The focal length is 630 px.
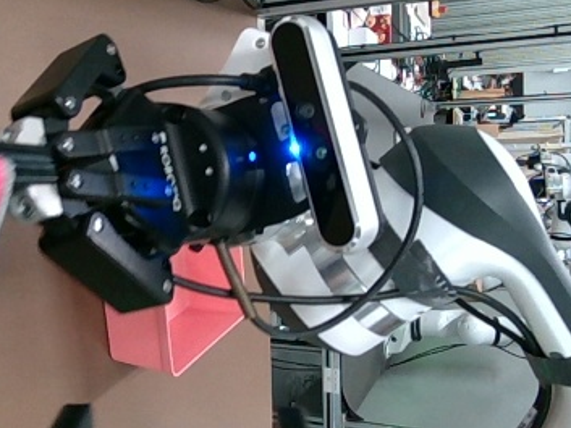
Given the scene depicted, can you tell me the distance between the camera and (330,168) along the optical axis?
269 millimetres

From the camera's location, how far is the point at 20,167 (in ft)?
0.682

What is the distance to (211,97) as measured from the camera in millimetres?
301

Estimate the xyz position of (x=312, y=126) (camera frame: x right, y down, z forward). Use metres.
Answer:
(0.011, -0.037, 0.270)

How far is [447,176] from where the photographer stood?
0.356m

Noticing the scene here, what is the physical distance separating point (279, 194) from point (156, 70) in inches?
28.62

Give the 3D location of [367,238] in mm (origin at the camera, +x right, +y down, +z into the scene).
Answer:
(34, 10, 266)

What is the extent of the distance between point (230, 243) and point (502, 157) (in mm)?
175

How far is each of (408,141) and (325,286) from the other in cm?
8.9

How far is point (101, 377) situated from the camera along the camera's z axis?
2.696 ft

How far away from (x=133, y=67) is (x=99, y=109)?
2.178ft

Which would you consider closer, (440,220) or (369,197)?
(369,197)

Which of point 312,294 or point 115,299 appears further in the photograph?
point 312,294

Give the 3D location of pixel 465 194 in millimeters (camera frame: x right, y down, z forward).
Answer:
(98, -11, 356)

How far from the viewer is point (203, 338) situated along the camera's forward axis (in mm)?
940

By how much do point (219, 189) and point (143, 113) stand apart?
46mm

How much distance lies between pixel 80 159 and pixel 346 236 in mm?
113

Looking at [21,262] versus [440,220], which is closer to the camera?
[440,220]

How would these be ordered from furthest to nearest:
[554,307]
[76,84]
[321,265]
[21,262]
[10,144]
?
[21,262] > [554,307] > [321,265] > [76,84] > [10,144]

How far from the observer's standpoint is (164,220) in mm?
259

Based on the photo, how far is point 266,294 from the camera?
0.329 m

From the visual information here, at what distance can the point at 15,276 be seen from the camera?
67.1cm

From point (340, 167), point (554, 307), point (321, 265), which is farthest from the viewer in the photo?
point (554, 307)
